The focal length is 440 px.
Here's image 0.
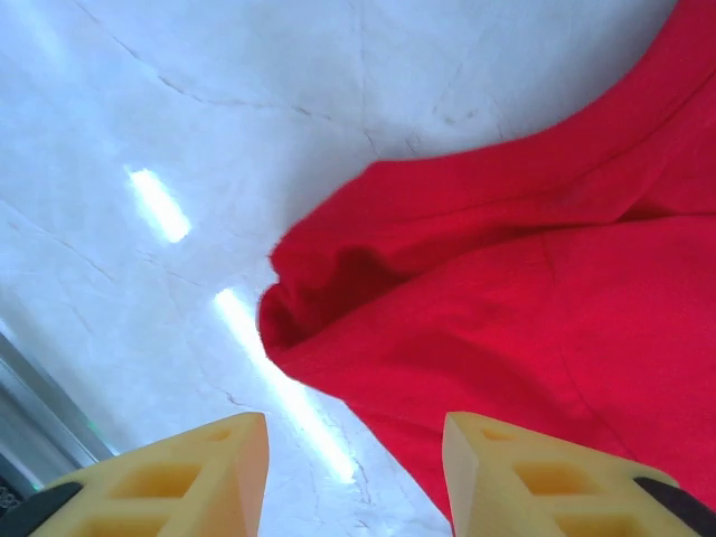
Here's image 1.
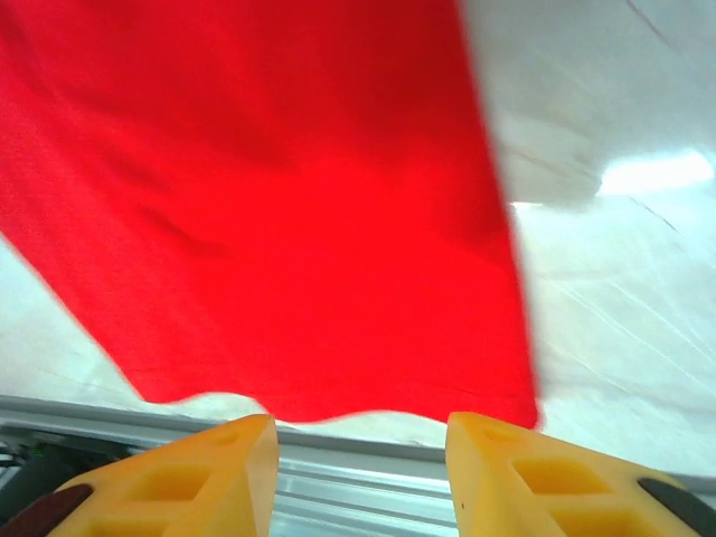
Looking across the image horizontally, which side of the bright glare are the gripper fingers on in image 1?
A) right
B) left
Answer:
B
